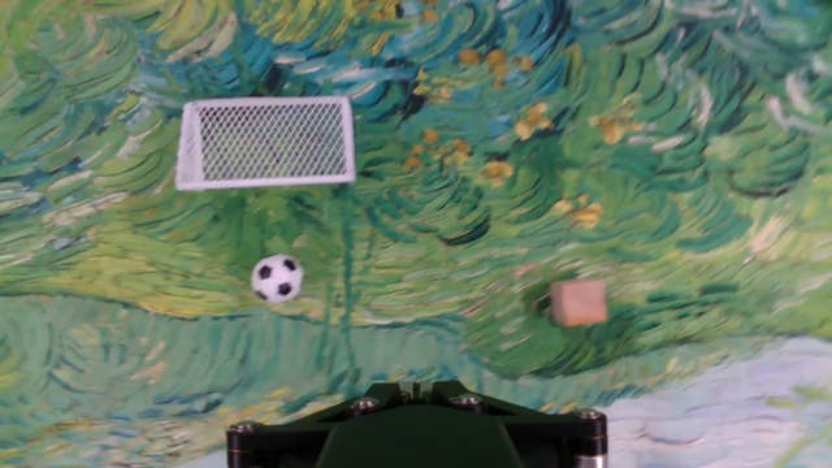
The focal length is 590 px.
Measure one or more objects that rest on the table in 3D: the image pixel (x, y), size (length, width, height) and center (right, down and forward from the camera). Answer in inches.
1. wooden cube: [573, 303]; [1.4, 1.2, 1.2]; [4.8, 2.0, 17.5] in
2. white toy soccer goal: [246, 142]; [4.5, 2.7, 2.1]; [-4.0, -2.6, 16.4] in

